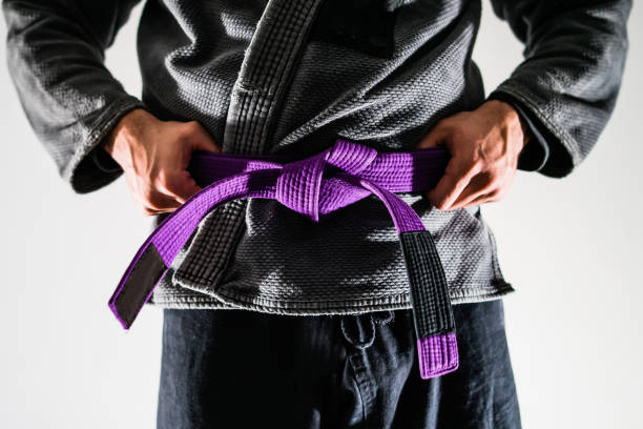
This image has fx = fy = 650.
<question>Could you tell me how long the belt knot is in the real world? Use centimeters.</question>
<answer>I'd guess 11.0 cm.</answer>
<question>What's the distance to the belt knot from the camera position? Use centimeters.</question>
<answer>It's about 67.3 cm away.</answer>
